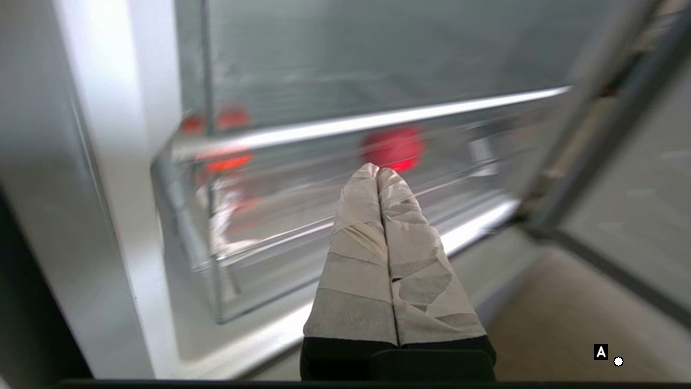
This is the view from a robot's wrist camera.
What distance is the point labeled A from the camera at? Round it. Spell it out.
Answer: one hundred forty centimetres
